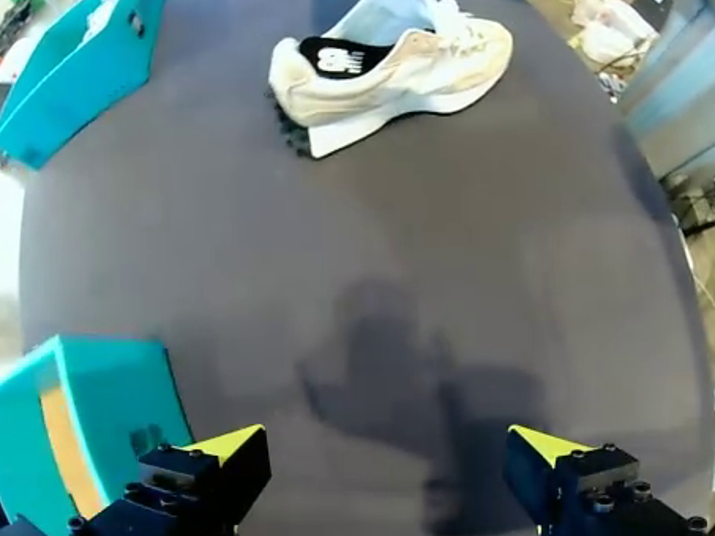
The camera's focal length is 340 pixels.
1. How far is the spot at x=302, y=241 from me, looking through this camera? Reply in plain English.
Its depth is about 31.3 cm.
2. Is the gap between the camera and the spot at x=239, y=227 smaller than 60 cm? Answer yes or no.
Yes
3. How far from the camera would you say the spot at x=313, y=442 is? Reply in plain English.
Approximately 27.3 cm.
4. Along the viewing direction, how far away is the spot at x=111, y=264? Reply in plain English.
Estimated at 32.6 cm.
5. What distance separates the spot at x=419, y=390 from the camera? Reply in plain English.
The camera is 27.7 cm from the spot at x=419, y=390.
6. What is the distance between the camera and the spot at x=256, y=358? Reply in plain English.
I'd estimate 29.2 cm.
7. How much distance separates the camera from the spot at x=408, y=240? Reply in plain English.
Close to 30.7 cm.
